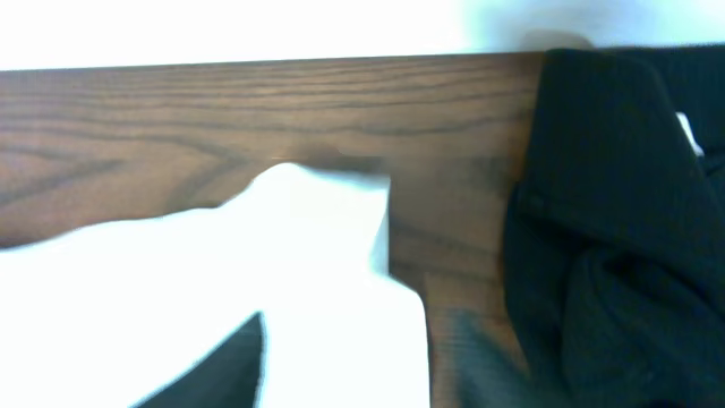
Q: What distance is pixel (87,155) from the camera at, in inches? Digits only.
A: 8.6
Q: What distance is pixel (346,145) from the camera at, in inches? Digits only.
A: 8.1
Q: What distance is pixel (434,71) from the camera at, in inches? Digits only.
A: 8.4
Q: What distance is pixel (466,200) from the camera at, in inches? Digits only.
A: 7.5
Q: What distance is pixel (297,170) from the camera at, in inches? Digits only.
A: 8.0
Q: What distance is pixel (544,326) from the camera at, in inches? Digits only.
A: 6.0
